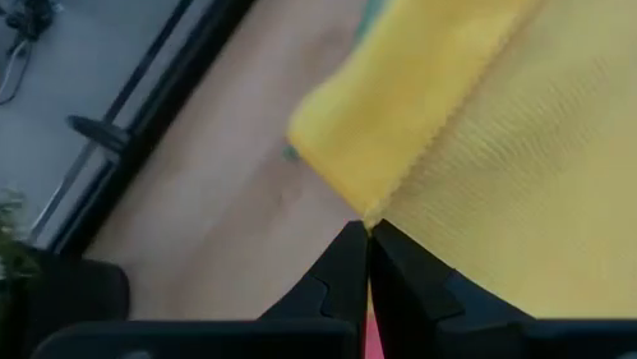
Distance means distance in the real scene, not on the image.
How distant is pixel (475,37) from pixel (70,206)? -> Roughly 32.5 centimeters.
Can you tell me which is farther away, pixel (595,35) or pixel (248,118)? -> Pixel (248,118).
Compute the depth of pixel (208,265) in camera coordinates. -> Roughly 28.6 centimeters.
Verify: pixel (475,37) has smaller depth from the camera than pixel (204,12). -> Yes.
